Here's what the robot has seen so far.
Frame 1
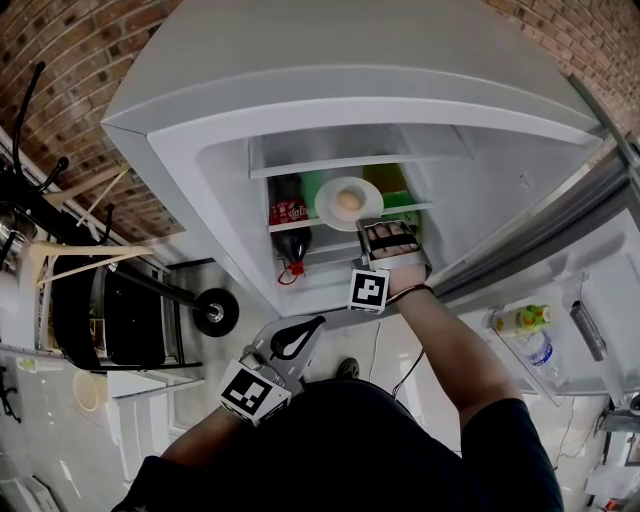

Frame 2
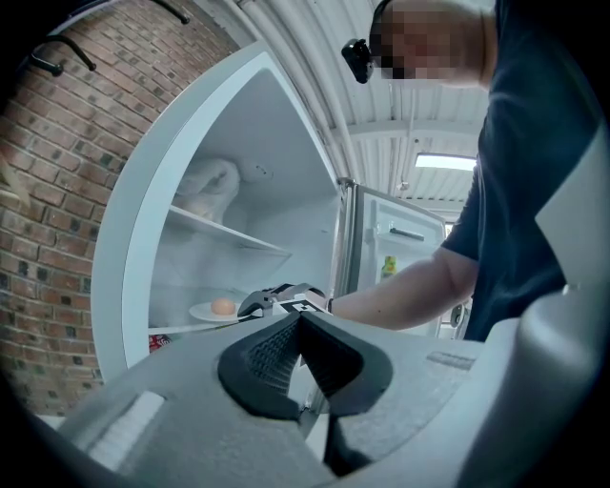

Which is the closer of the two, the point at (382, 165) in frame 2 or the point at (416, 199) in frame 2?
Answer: the point at (382, 165) in frame 2
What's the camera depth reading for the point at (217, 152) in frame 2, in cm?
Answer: 31.2 centimeters
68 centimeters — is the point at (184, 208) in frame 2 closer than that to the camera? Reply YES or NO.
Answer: YES
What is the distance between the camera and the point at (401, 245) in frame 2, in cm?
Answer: 42.3 centimeters
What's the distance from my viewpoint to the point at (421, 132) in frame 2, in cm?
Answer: 116.2 centimeters
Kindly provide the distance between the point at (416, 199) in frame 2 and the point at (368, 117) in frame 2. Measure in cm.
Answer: 245.6 centimeters
